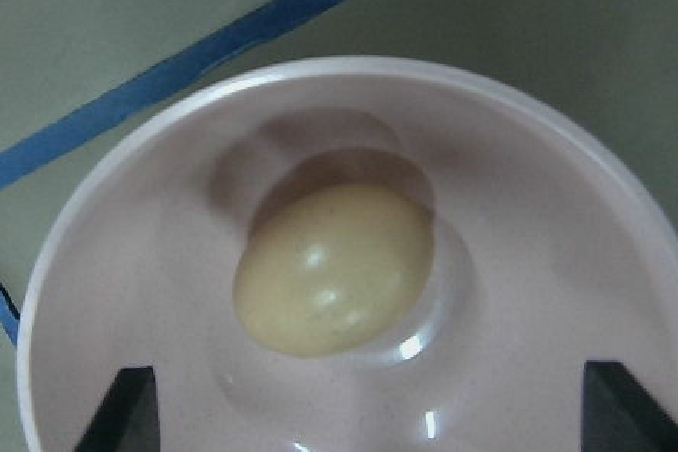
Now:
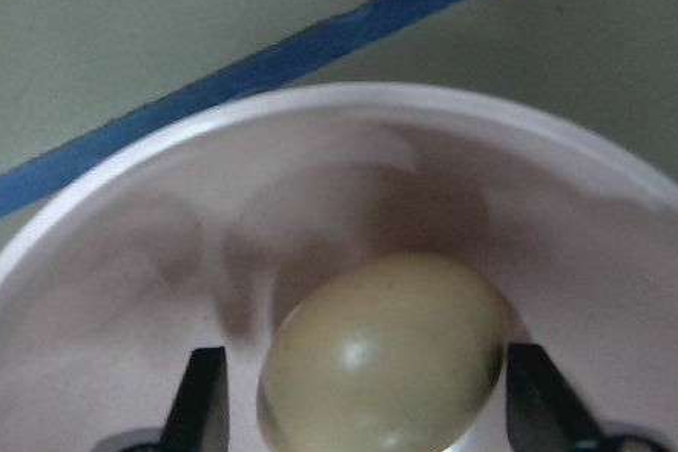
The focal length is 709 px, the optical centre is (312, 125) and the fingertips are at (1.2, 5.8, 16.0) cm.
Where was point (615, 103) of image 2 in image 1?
[563, 36]
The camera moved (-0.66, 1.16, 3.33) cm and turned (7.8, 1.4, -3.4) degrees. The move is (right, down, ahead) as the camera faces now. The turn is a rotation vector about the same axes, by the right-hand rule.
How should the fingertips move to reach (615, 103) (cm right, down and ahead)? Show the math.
Match in image 1: (563, 36)
Lens distortion: small
Without the rotation = (563, 36) rotated by (-7.8, -1.4, 3.4) degrees = (544, 148)
Shift in x = 544 - 615 = -71 px
Pixels from centre = 544 - 312 = 232 px
Depth = (focal length × move right - pixels from centre × move ahead) / shift = (709 × (-0.66) - 232 × 3.33) / (-71) = (-467.94 - 772.56) / (-71) = -1240.5 / (-71) = 17.5 cm
Right of the camera = (x - centre x) × depth / focal length = (615 - 312) × 17.5 / 709 = 7.5 cm
Down from the camera = (y - centre y) × depth / focal length = (103 - 125) × 17.5 / 709 = -0.5 cm
Offset = (right, down, depth) - fingertips = (7.5, -0.5, 17.5) - (1.2, 5.8, 16.0) = (6.3, -6.3, 1.5) cm
Would closing now pinch that exact spot? no
